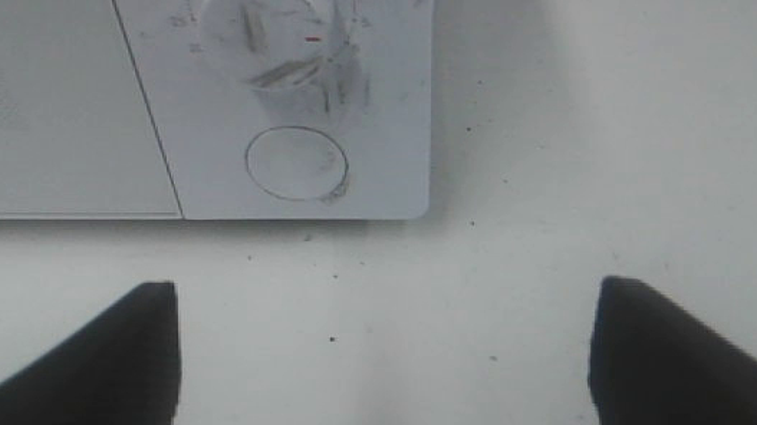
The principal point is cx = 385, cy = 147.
Using camera axes x forward, y right, z up, what displacement in meters would take the gripper's fingertips to the dial? Answer: (0.075, -0.032, 0.066)
